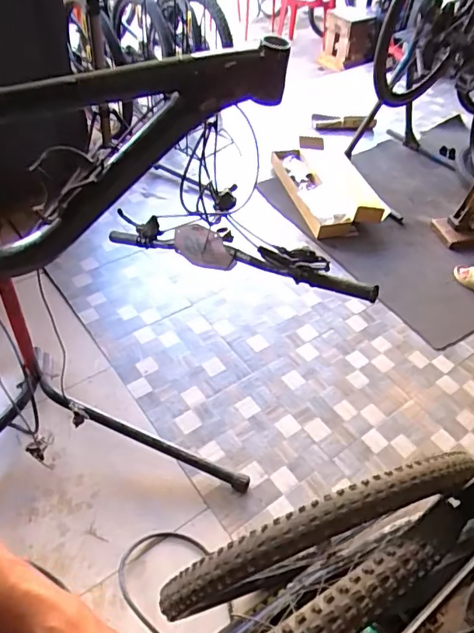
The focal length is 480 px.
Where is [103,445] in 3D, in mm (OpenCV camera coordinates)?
(-407, 393, 1480)

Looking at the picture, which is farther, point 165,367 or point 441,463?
point 165,367

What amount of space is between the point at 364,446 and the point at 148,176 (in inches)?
63.45

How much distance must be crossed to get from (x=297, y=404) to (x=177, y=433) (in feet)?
1.375

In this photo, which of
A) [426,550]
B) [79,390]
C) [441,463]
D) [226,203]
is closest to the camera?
[426,550]

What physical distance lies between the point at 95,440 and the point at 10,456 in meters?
0.238

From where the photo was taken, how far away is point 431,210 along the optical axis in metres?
2.323

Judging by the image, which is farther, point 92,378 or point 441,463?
point 92,378

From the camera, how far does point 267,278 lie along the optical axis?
1.977m

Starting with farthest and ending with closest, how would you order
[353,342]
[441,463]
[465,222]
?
[465,222]
[353,342]
[441,463]

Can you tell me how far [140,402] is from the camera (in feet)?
5.267

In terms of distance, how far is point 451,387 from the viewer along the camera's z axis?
1.737 meters

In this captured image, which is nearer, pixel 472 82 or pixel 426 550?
pixel 426 550

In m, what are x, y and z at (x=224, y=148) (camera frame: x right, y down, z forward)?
(-0.069, -0.896, 2.594)

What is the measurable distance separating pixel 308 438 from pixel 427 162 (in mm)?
1805

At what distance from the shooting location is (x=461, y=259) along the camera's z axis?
6.898ft

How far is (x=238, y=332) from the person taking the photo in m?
1.834

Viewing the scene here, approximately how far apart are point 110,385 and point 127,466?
299 millimetres

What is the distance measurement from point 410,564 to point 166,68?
798mm

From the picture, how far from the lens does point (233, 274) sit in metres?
1.965

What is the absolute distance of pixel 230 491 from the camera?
4.736ft

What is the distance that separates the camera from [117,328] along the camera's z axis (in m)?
1.804

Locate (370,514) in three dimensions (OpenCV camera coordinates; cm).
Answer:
(20.1, 29.8, 73.0)
